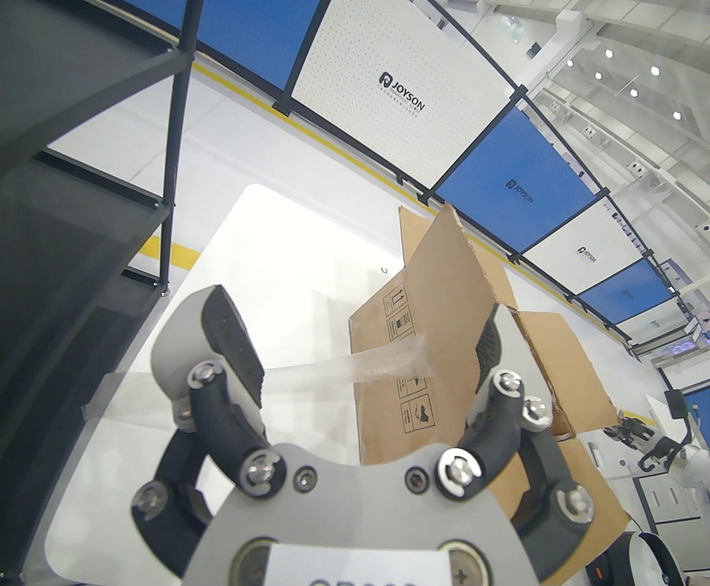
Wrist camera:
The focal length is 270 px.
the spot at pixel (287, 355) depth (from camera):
38.3 centimetres
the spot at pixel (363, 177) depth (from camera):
215.9 centimetres
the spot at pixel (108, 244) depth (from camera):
51.2 centimetres
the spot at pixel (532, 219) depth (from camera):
273.7 centimetres
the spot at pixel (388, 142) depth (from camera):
222.0 centimetres
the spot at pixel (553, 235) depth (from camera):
285.2 centimetres
